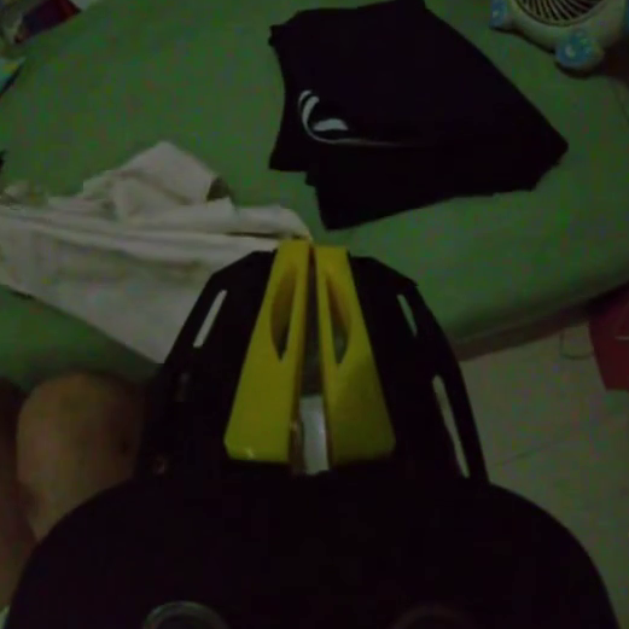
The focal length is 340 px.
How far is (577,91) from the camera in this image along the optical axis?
0.368 meters

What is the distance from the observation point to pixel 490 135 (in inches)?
13.00

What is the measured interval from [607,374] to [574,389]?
10.8 centimetres

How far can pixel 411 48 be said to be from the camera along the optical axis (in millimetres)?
373

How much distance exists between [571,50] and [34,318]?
95.2 cm

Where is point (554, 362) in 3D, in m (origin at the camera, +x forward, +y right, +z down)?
(0.790, 0.646, 0.154)

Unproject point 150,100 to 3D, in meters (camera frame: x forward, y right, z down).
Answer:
(0.530, -0.328, -0.402)

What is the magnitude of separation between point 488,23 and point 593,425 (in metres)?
1.016

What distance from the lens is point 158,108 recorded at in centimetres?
51.3

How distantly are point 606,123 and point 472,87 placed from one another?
0.803ft

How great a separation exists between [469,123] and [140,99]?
61.2 cm

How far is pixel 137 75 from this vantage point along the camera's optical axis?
0.585 metres

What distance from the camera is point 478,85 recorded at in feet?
1.134

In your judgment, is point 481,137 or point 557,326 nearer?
point 481,137

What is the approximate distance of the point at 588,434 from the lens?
2.353 ft

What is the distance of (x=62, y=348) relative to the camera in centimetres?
39.9

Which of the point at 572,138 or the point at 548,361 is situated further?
the point at 548,361

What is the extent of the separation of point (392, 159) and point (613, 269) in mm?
329

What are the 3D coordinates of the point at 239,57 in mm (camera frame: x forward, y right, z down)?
(527, -152, -491)

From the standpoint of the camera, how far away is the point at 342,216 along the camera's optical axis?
1.240ft

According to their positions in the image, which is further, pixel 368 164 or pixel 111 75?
pixel 111 75
